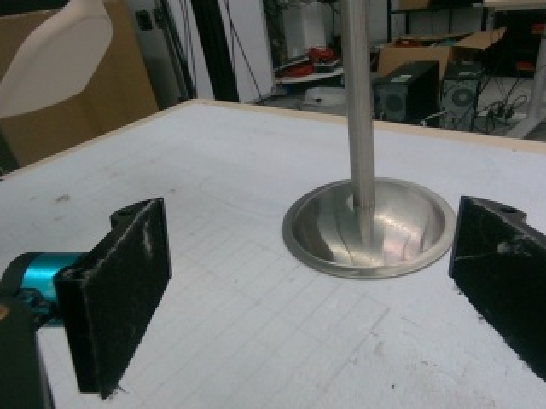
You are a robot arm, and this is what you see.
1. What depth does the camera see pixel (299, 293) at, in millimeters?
about 269 millimeters
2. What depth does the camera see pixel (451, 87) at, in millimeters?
about 1603 millimeters
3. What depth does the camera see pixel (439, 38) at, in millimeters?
about 2638 millimeters
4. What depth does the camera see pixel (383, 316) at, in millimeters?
about 240 millimeters
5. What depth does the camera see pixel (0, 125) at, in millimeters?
about 1676 millimeters
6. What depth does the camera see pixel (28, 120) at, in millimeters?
about 1714 millimeters
